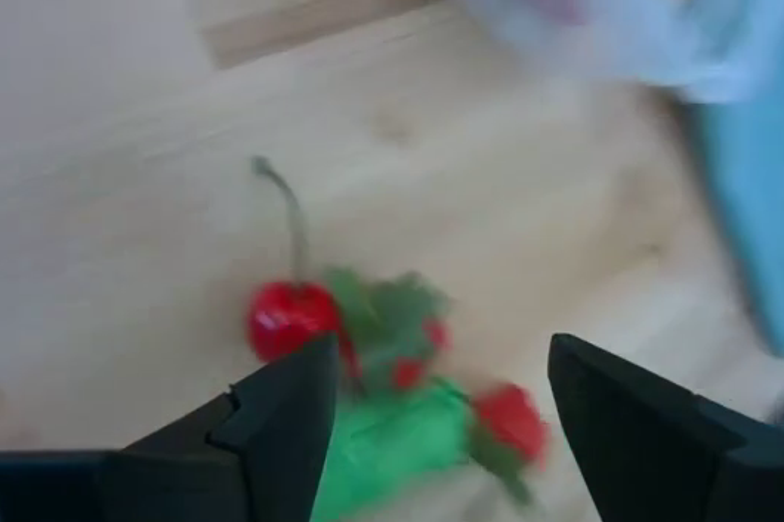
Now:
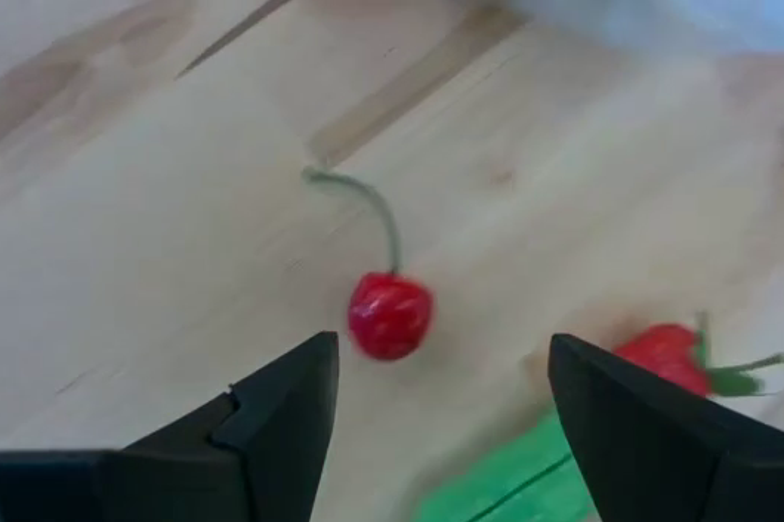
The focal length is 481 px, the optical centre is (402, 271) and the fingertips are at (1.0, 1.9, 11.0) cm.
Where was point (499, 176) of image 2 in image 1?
[392, 133]
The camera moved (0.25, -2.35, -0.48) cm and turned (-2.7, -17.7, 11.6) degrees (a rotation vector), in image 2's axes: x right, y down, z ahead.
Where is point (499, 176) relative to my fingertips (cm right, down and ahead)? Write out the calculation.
Same point in image 1: (392, 133)
Lens distortion: small
With the camera's turn undone = (392, 133) rotated by (2.7, 17.7, -11.6) degrees = (512, 93)
Parallax in y = 93 − 176 = -83 px
Pixels from centre = 93 − 271 = -178 px
Depth = (focal length × move down − pixels from centre × move ahead) / parallax = (481 × (-2.35) − (-178) × (-0.48)) / (-83) = (-1130.35 − 85.44) / (-83) = -1215.79 / (-83) = 14.6 cm
Right of the camera = (x − centre x) × depth / focal length = (499 − 402) × 14.6 / 481 = 2.9 cm
Down from the camera = (y − centre y) × depth / focal length = (176 − 271) × 14.6 / 481 = -2.9 cm
Offset = (right, down, depth) − fingertips = (2.9, -2.9, 14.6) − (1.0, 1.9, 11.0) = (1.9, -4.8, 3.6) cm
Is that point where the fingertips would close? no
